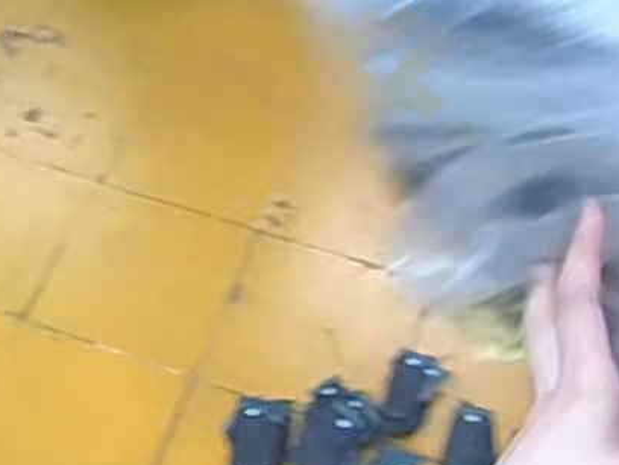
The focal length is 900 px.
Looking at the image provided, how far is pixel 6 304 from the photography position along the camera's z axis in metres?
0.913

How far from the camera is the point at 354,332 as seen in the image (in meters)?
0.913

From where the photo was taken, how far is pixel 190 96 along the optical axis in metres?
1.081

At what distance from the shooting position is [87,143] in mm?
1045

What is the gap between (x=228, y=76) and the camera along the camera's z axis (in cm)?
108.7

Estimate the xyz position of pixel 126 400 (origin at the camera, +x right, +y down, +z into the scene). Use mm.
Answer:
(-185, 167, 870)

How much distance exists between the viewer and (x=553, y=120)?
15.69 inches

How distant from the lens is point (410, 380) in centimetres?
88.0

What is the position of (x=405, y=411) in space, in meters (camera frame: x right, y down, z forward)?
(0.087, 0.173, 0.880)

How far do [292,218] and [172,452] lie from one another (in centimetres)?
30.1

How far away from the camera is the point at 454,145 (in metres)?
0.434

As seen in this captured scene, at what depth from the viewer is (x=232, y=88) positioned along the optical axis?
107.3 cm

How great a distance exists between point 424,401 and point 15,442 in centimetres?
39.5

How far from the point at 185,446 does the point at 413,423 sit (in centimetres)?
21.8

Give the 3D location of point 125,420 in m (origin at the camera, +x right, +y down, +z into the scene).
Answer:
(-0.185, 0.186, 0.863)
